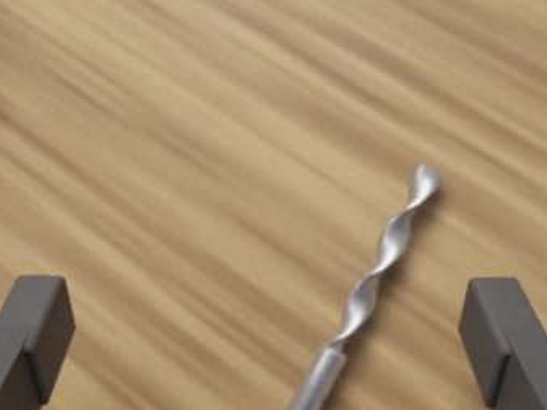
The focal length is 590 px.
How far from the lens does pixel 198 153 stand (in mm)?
141

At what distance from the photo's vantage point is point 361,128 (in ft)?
0.446

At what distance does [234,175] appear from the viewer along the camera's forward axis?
13.9 centimetres

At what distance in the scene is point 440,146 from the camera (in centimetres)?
13.3

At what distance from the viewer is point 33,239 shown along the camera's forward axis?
145mm

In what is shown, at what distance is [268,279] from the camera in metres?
0.136

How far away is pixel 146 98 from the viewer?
14.3cm
